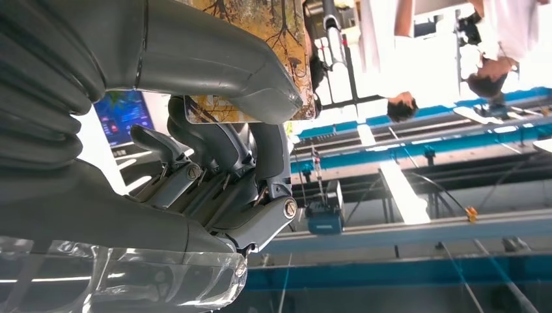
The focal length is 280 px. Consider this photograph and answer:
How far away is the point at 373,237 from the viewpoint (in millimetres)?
2205
